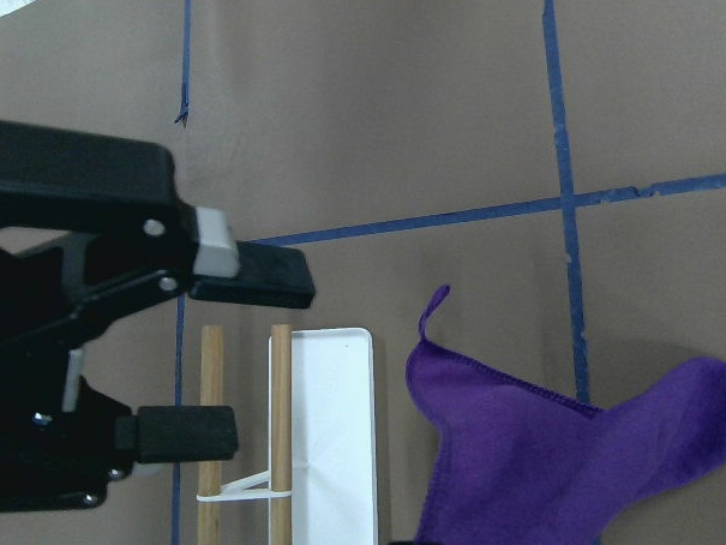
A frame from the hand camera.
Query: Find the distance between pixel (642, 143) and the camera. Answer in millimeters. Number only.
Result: 417
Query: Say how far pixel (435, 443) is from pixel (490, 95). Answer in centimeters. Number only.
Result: 29.9
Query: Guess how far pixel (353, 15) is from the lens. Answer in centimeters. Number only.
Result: 55.3
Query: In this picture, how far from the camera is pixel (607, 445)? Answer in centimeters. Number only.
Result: 35.9
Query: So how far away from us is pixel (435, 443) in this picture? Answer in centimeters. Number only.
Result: 45.9
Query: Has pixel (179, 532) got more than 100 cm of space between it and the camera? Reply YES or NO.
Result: NO
